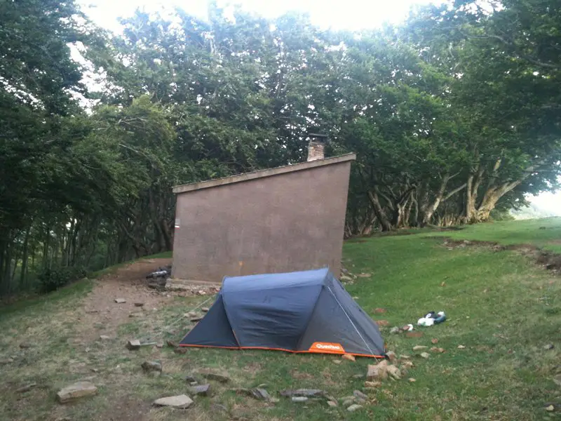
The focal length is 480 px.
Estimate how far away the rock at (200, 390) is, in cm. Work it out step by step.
Edge pixels: (188, 390), (210, 388)
Physical size: about 32.6 cm
Size in the image = sqrt((210 - 188)^2 + (390 - 388)^2) = 22 px
Distance from the camera = focal length * physical size / size in the image = 480 * 32.6 / 22 = 711.3 cm
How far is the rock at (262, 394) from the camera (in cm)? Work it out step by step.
Edge pixels: (252, 391), (270, 395)
Physical size: about 27.4 cm
Size in the image = sqrt((270 - 252)^2 + (395 - 391)^2) = 18 px
Distance from the camera = focal length * physical size / size in the image = 480 * 27.4 / 18 = 730.7 cm
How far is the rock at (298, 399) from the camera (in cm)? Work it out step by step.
Edge pixels: (291, 399), (308, 399)
Physical size: about 24.5 cm
Size in the image = 308 - 291 = 17 px
Distance from the camera = focal length * physical size / size in the image = 480 * 24.5 / 17 = 691.8 cm
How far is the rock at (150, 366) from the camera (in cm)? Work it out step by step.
Edge pixels: (140, 366), (161, 366)
Physical size: about 34.7 cm
Size in the image = 161 - 140 = 21 px
Distance from the camera = focal length * physical size / size in the image = 480 * 34.7 / 21 = 793.1 cm
